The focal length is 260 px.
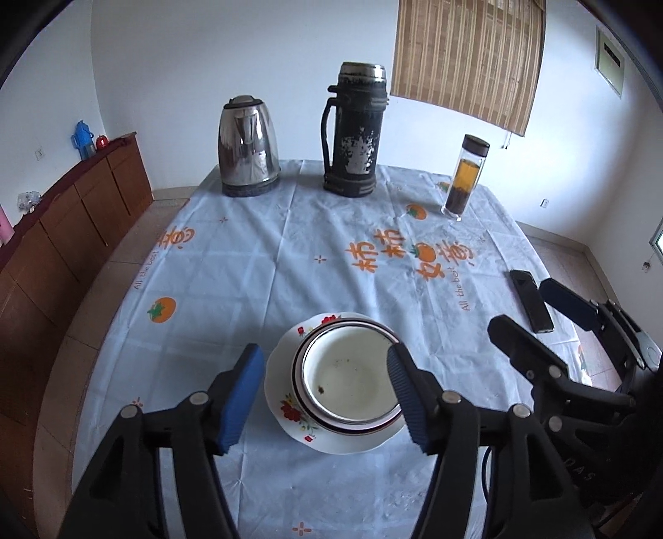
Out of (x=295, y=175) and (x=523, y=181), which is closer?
(x=295, y=175)

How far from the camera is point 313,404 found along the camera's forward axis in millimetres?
209

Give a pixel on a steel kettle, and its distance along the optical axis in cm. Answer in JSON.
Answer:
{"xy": [248, 147], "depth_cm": 50.8}

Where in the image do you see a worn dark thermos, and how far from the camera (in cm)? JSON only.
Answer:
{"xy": [354, 130], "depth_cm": 46.8}

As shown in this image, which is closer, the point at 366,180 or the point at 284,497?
the point at 284,497

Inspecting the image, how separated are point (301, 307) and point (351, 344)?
129 mm

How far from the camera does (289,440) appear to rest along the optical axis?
25.8cm

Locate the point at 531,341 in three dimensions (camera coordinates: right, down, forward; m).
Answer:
(0.100, 0.028, 0.089)

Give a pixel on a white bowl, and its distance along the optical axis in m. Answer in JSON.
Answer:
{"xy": [348, 379], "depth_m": 0.274}

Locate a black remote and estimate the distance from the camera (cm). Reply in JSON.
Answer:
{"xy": [532, 300], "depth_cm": 40.2}

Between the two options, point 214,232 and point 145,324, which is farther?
point 214,232

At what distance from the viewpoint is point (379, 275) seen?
432 mm

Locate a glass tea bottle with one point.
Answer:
[463, 176]

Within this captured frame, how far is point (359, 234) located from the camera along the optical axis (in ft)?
1.636

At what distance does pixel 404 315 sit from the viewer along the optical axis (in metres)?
0.381

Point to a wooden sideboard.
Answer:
[62, 224]

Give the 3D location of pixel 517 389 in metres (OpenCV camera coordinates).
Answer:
(0.311, 0.170, 0.292)

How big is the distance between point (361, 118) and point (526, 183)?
2185 mm

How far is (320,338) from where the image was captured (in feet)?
0.837

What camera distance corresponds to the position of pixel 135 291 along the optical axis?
0.382 m

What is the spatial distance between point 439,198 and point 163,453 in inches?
32.02

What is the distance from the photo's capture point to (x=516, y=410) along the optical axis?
0.213 ft

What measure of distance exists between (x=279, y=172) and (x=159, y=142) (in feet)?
6.245
